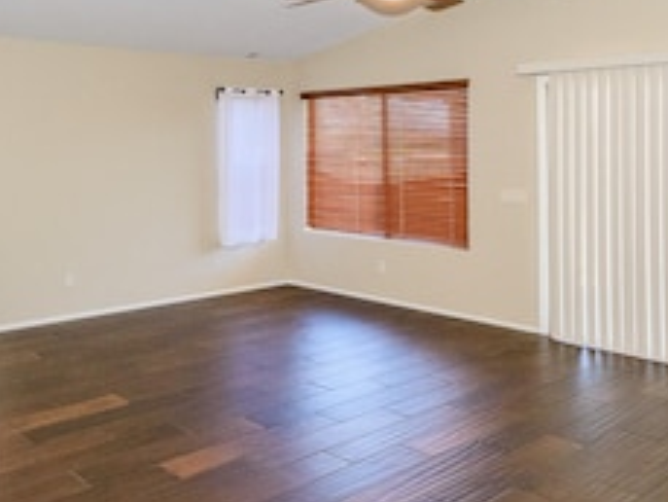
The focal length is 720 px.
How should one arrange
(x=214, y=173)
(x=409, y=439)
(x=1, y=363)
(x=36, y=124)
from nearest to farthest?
(x=409, y=439) → (x=1, y=363) → (x=36, y=124) → (x=214, y=173)

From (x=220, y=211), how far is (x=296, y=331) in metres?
1.62

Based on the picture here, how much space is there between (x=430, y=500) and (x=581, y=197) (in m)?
3.17

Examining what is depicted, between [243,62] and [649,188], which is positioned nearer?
[649,188]

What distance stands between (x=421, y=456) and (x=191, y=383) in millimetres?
1533

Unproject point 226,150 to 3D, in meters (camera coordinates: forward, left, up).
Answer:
(6.93, 1.11, 1.01)

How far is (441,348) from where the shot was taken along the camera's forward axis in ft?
18.5

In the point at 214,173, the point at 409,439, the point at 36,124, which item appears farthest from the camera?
the point at 214,173

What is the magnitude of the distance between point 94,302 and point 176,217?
114 cm

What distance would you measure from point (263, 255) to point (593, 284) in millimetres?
3164

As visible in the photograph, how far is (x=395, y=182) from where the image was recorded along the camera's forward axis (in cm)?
703

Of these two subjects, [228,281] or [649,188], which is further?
[228,281]

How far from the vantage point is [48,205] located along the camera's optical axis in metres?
5.74

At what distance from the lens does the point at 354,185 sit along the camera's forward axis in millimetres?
7369

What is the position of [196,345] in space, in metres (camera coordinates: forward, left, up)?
(5.42, 1.08, -0.69)

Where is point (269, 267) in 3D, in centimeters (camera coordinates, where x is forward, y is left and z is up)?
(774, 77, -13)

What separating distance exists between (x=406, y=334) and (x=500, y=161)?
61.8 inches

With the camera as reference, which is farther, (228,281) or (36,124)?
(228,281)

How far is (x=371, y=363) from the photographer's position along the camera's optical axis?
5227 mm

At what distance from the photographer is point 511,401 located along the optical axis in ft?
15.1

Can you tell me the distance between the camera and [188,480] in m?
3.30

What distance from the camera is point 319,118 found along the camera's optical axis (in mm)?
7594

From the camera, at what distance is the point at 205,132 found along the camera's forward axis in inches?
272
